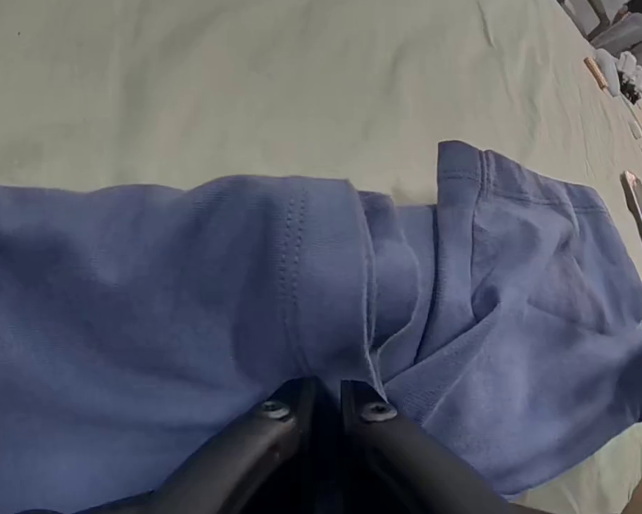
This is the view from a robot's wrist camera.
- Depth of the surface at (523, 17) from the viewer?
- The surface at (523, 17) lies at roughly 43.1 cm from the camera.
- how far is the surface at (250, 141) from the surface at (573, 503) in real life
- The surface at (250, 141) lies at a distance from the surface at (573, 503) of about 26.4 cm.
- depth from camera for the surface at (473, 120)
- From the lens, the surface at (473, 120) is about 23.9 cm away.
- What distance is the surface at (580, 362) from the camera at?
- The depth of the surface at (580, 362) is 13.4 cm.
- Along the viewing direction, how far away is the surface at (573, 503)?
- The z-distance from the camera to the surface at (573, 503) is 17.9 cm.
